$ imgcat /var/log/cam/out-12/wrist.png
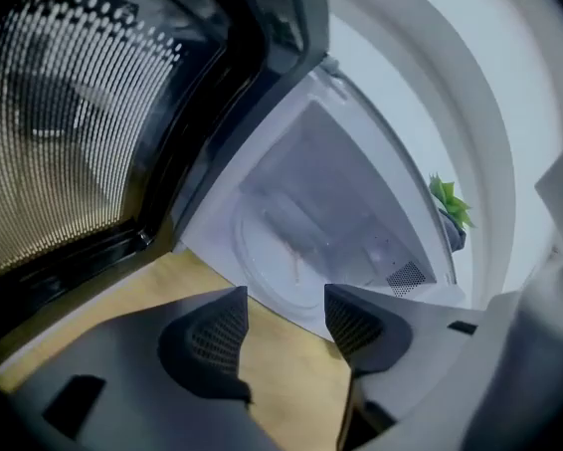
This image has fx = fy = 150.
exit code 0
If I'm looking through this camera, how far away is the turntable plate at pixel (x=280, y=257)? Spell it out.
twenty-seven centimetres
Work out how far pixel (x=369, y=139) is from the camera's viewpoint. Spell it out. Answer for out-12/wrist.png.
ten centimetres
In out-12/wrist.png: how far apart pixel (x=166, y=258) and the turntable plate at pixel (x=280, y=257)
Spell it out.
seventeen centimetres
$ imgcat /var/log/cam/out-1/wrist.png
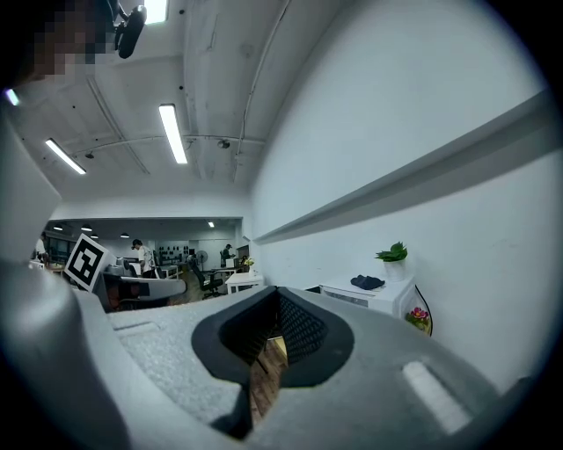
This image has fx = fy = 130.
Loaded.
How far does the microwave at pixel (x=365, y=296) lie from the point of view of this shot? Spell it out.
forty-four centimetres
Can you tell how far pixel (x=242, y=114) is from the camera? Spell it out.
one hundred sixty-four centimetres
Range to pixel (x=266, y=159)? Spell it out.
two hundred three centimetres
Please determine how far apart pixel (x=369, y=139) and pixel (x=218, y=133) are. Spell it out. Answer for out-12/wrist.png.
eleven centimetres
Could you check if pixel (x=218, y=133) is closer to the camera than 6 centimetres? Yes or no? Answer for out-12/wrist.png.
no
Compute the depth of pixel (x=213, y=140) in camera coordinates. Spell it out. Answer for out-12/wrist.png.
eight centimetres
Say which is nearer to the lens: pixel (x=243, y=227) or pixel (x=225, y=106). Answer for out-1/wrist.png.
pixel (x=225, y=106)
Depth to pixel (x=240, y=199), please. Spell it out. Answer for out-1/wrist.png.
three hundred forty-two centimetres
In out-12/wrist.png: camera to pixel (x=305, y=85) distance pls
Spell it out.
eight centimetres
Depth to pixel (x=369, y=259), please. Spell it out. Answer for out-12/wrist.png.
twenty-nine centimetres
